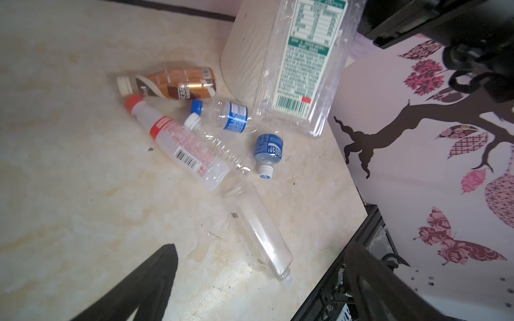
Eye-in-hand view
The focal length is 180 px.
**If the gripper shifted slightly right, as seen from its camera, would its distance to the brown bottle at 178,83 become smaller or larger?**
Larger.

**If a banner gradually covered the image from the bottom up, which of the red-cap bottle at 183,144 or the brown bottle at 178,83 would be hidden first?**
The red-cap bottle.

